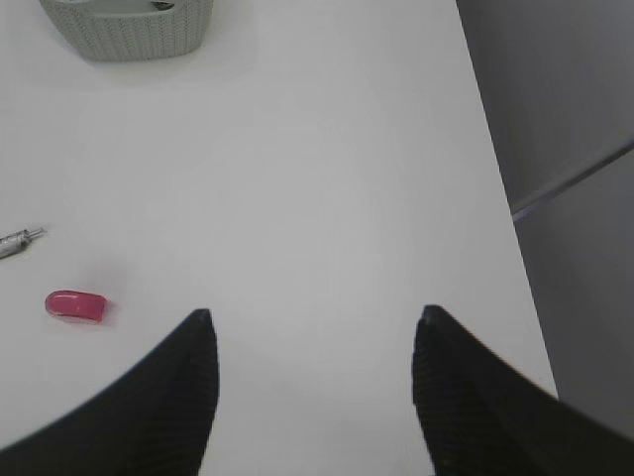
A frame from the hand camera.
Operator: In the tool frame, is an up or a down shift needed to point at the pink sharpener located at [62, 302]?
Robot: down
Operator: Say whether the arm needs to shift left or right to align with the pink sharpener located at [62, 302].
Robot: left
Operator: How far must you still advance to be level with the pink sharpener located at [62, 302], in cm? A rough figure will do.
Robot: 20
